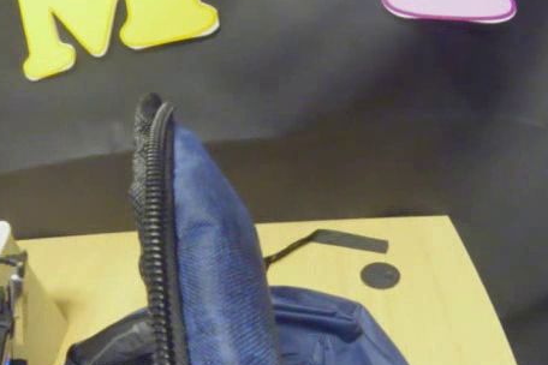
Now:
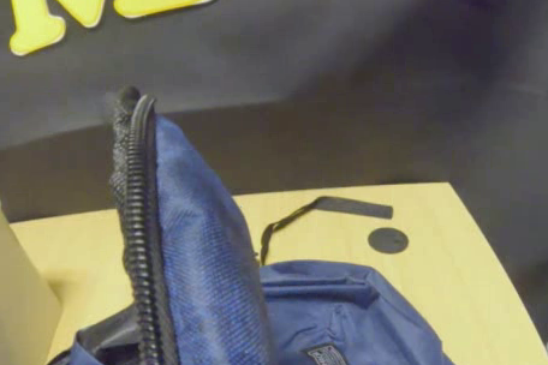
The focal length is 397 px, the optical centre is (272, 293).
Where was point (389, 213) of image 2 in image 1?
[384, 247]
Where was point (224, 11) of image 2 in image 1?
[223, 44]
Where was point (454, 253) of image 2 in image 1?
[444, 290]
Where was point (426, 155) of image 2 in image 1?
[424, 189]
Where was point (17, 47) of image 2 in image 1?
[30, 72]
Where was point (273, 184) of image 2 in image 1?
[272, 216]
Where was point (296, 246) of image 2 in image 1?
[290, 277]
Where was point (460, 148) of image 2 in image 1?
[459, 181]
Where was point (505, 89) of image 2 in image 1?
[503, 122]
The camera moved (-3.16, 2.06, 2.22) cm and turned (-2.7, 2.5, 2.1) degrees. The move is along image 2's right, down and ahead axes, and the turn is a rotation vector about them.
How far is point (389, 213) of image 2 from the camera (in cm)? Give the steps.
Match in image 1: (384, 247)
Lens distortion: too large to triangulate
Depth ≈ 53.7 cm
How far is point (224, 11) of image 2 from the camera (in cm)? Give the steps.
Match in image 1: (223, 44)
Lens distortion: too large to triangulate
Depth ≈ 38.7 cm
